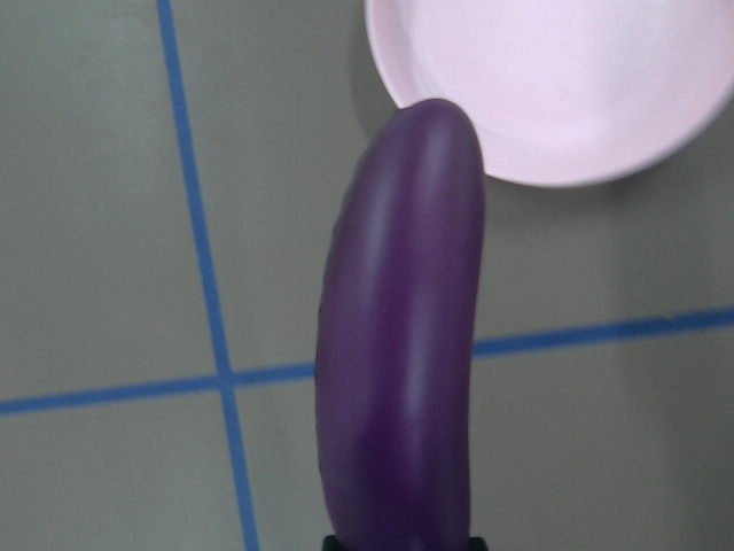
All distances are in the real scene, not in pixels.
Any idea how far the spot at pixel (504, 233) is from the spot at pixel (544, 514)? Round it. about 17 cm
Is the spot at pixel (116, 262) at less than 20 cm from the camera? Answer yes or no. no
What is the depth value of the spot at pixel (575, 150)? Round it. about 29 cm
